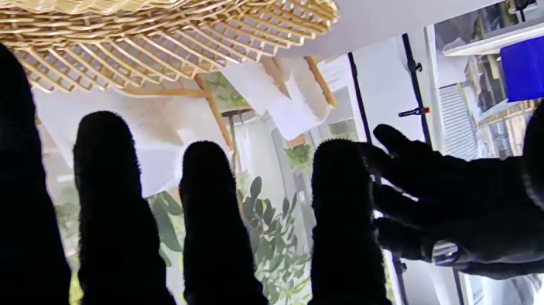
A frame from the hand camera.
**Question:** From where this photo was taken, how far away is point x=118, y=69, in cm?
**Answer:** approx. 36.9 cm

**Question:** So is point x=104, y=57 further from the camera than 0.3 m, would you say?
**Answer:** yes

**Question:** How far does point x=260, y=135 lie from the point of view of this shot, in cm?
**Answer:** approx. 98.3 cm

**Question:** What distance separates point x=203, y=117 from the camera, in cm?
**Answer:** approx. 72.0 cm

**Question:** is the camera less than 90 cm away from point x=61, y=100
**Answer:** yes

